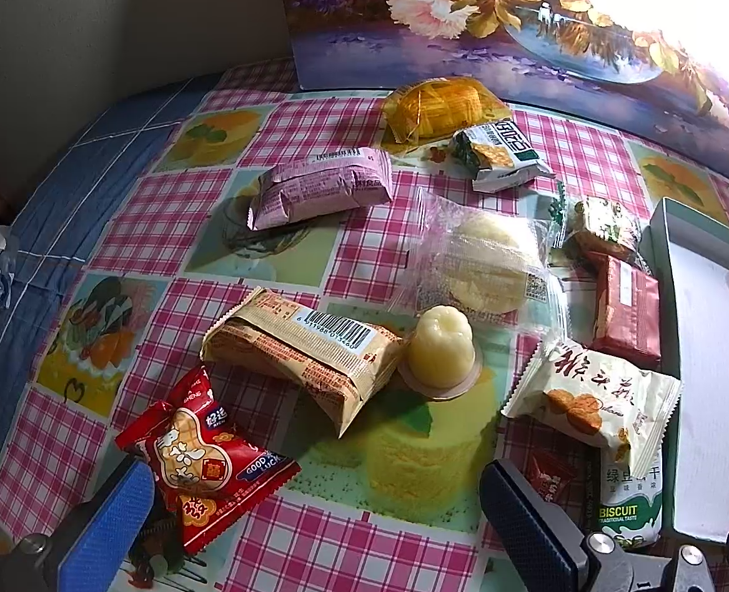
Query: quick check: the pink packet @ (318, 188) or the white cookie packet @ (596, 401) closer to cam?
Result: The white cookie packet
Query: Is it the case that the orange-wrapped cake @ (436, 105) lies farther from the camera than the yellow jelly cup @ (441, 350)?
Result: Yes
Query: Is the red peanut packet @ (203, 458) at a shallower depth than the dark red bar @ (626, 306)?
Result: Yes
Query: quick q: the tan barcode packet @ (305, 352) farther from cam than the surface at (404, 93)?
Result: No
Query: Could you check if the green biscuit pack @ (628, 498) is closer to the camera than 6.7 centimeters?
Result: No
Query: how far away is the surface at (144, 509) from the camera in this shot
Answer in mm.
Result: ~82 millimeters
